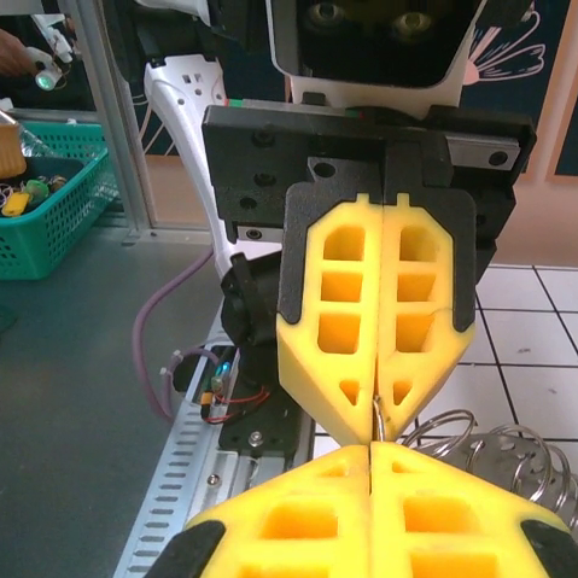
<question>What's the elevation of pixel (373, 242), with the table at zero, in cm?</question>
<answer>around 31.3 cm</answer>
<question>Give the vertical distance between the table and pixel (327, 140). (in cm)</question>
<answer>around 33.0 cm</answer>
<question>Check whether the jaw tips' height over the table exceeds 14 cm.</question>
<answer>yes</answer>
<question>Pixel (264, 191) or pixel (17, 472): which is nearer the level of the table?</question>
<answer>pixel (17, 472)</answer>
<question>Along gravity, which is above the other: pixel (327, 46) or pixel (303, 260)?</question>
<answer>pixel (327, 46)</answer>
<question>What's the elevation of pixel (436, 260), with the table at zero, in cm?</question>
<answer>around 30.9 cm</answer>
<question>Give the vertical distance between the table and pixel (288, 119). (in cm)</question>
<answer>around 33.5 cm</answer>
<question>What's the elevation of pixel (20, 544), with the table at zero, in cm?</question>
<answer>around 0.0 cm</answer>
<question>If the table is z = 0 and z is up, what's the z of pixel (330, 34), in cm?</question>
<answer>around 35.9 cm</answer>
